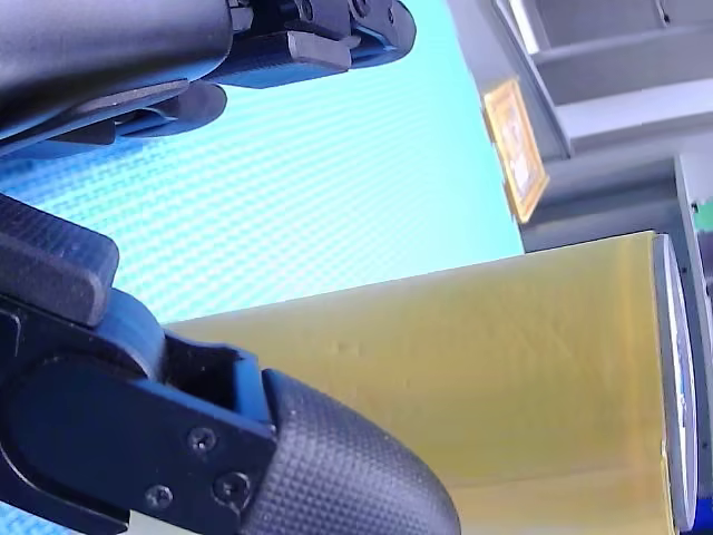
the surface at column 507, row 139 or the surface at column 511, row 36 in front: surface at column 507, row 139
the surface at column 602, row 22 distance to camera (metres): 2.38
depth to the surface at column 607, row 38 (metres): 2.38
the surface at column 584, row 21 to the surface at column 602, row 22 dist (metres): 0.07
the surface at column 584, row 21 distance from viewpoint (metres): 2.41
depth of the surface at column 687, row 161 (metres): 2.19
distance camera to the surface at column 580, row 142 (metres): 2.47
